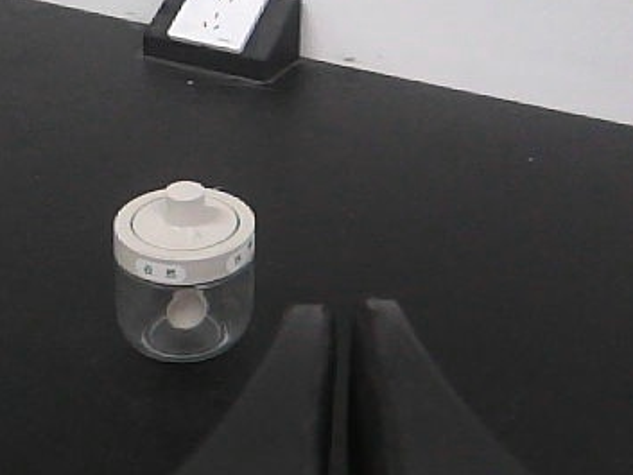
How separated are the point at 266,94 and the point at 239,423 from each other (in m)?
0.79

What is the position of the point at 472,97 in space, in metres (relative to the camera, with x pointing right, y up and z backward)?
(0.161, 0.144, -0.894)

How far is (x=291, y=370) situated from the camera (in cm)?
10.3

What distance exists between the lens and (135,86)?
0.86m

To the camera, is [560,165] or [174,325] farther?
[560,165]

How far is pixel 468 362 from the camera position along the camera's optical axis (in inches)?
21.51

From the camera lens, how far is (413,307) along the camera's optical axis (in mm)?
590

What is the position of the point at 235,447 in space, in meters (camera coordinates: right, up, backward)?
(-0.008, -0.020, -0.088)

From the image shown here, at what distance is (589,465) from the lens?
483 mm

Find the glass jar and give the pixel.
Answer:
(185, 293)

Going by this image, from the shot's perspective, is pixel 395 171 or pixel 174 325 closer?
pixel 174 325

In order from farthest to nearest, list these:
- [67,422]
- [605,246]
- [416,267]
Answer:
1. [605,246]
2. [416,267]
3. [67,422]

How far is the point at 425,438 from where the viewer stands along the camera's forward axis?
88 mm

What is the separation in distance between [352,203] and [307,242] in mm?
68

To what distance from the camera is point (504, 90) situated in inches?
35.27

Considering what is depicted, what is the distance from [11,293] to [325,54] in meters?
0.49

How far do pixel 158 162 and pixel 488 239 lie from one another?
0.916 ft

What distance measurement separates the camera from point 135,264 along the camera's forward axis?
48.7 centimetres
